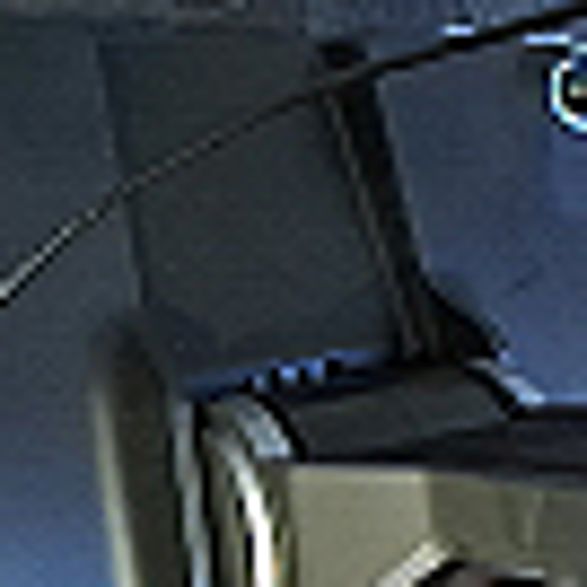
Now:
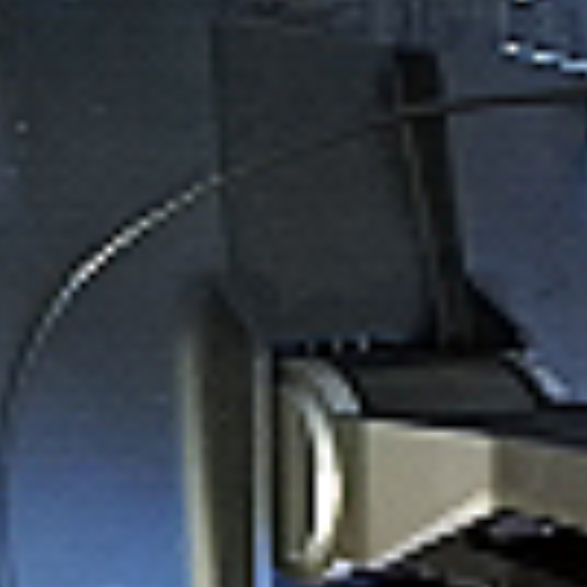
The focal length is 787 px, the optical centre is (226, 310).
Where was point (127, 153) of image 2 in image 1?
[10, 194]
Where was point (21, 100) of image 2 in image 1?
out of view
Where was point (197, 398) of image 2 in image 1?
[118, 459]
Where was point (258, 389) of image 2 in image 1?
[181, 444]
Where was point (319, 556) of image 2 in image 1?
out of view
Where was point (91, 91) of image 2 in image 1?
out of view
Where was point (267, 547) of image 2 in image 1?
out of view
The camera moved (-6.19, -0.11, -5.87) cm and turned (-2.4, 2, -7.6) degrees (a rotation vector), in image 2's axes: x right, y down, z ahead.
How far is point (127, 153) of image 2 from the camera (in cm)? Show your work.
In image 1: (10, 194)
Lens distortion: small
Corrected for the turn = (10, 194) rotated by (2.4, -2, 7.6) degrees = (-2, 129)
Disparity in x = -2 - 127 = -129 px
Pixels from centre = -2 - 226 = -228 px
Depth = (focal length * move right - pixels from centre * move ahead) / disparity = (787 * (-6.19) - (-228) * (-5.87)) / (-129) = (-4871.53 - 1338.36) / (-129) = -6209.89 / (-129) = 48.1 cm
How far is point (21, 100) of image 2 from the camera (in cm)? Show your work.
In image 1: out of view, so can't triangulate
Depth: about 45.9 cm
